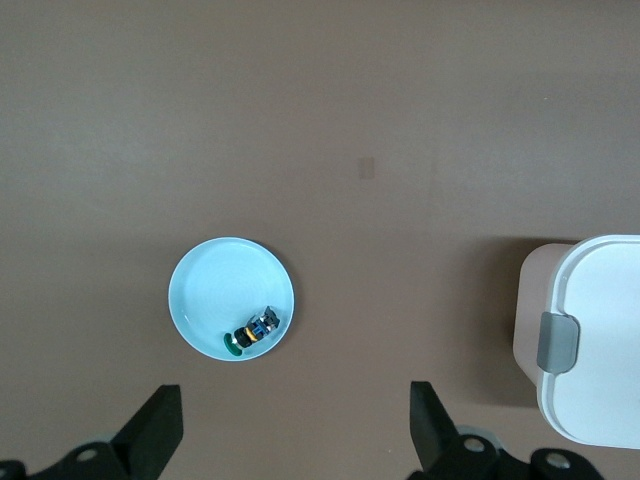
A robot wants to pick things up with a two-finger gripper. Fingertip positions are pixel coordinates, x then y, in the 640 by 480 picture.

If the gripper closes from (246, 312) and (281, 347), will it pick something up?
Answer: Yes

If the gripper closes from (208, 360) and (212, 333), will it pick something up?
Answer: Yes

